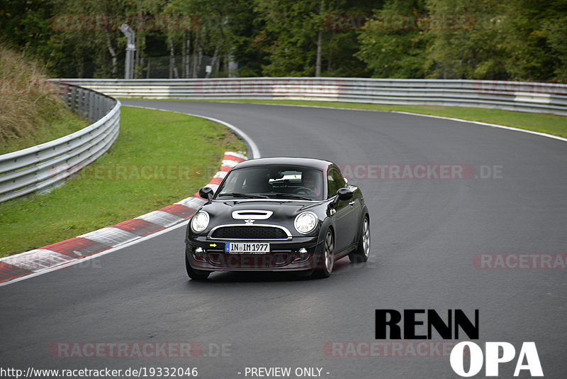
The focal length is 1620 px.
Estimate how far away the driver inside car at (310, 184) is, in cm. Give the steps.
Edges: (313, 170), (313, 199)
Real size ≈ 35.7 cm
Apparent size = 199 - 170 = 29 px
Depth = focal length * real size / apparent size = 1620 * 35.7 / 29 = 1994.3 cm
